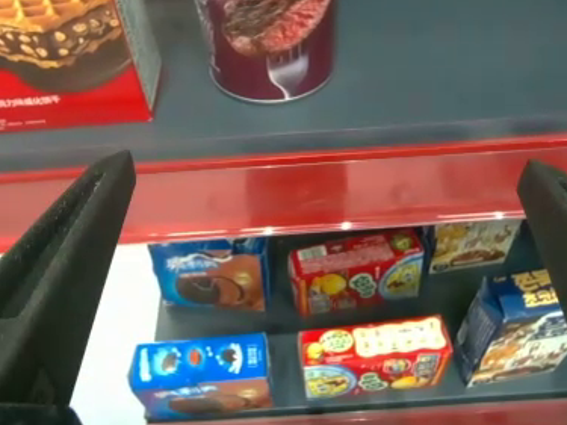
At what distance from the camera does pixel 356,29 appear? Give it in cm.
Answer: About 26.6 centimeters
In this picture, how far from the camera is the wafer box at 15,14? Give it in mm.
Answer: About 178 millimeters
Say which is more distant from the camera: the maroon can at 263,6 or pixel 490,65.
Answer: Pixel 490,65
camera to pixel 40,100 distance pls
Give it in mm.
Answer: About 207 millimeters
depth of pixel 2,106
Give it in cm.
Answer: About 20.8 centimeters
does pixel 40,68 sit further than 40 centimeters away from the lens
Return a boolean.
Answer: False
